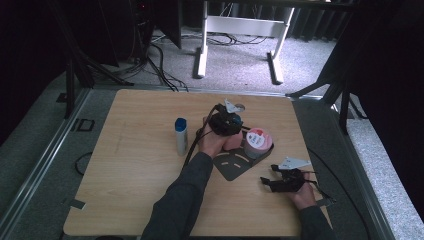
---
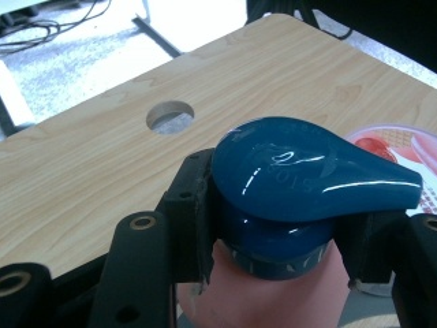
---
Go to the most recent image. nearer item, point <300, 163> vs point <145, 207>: point <300, 163>
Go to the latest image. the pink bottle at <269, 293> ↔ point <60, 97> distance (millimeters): 1418
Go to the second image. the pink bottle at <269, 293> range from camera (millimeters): 96
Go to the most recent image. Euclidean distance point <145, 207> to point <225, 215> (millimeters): 178
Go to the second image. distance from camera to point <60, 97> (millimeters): 1301
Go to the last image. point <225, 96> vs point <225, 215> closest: point <225, 215>
